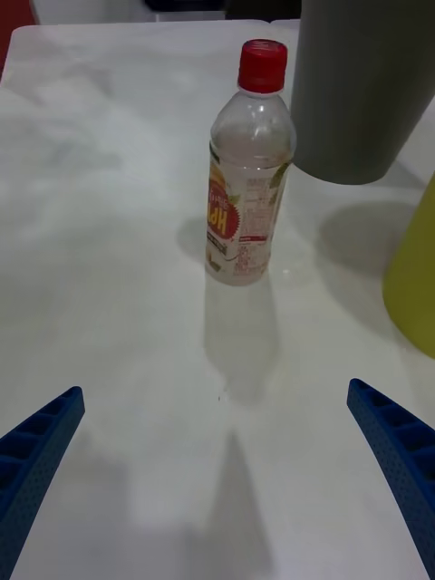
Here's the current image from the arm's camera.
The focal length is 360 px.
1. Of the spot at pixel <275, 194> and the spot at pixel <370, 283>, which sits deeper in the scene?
the spot at pixel <370, 283>
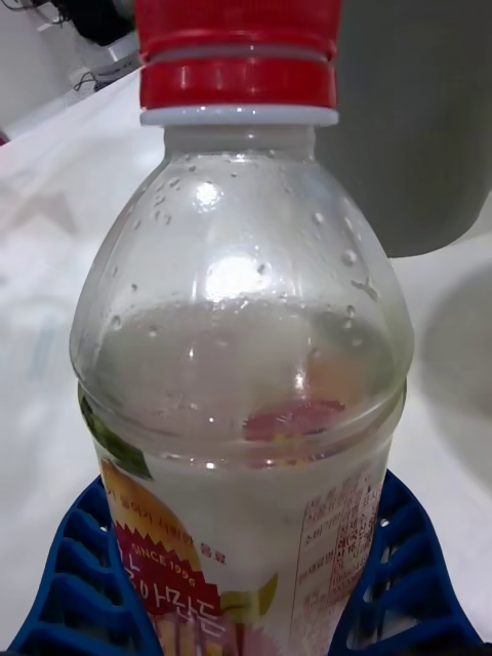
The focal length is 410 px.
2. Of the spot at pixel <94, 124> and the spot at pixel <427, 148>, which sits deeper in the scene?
the spot at pixel <94, 124>
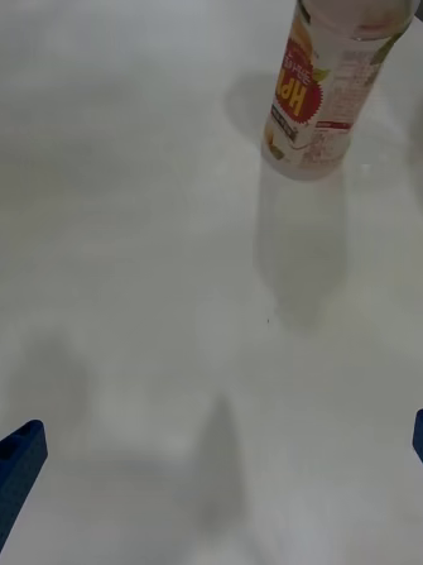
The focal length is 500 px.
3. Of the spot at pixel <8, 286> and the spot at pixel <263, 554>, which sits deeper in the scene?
the spot at pixel <8, 286>
